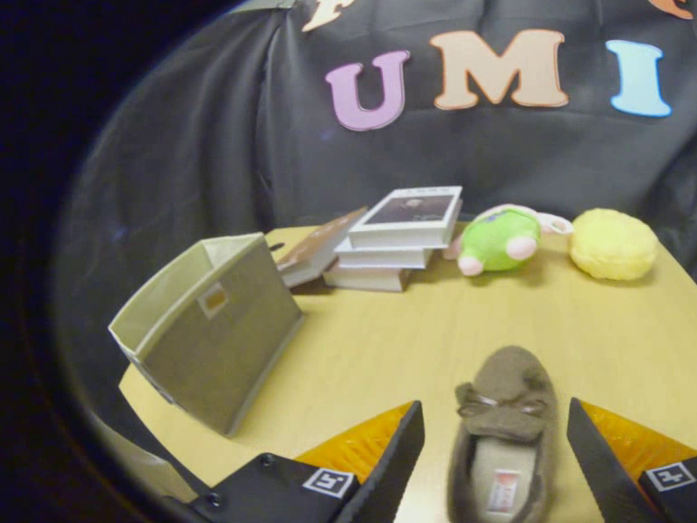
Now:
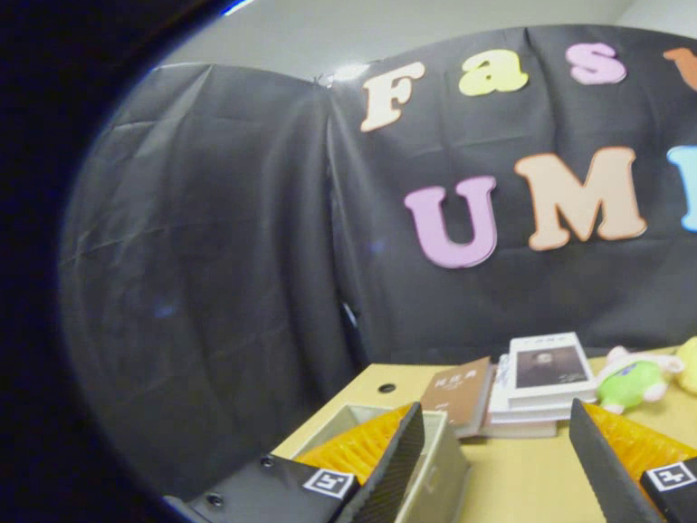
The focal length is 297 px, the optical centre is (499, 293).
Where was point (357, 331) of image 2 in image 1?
[269, 200]
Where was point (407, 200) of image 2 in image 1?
[328, 76]
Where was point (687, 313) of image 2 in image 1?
[605, 192]
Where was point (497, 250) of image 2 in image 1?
[404, 112]
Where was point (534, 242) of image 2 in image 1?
[440, 102]
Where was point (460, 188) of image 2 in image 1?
[376, 60]
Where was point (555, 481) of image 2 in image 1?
[380, 336]
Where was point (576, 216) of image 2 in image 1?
[488, 81]
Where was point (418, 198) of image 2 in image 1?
[338, 73]
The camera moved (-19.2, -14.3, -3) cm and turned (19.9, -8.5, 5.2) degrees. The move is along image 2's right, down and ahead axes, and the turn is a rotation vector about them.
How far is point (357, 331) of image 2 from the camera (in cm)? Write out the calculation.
Match in image 1: (269, 200)
Lens distortion: too large to triangulate
Depth by eye ≈ 100.2 cm
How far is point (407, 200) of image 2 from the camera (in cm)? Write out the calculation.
Match in image 1: (328, 76)
Lens distortion: too large to triangulate
Depth by eye ≈ 87.4 cm
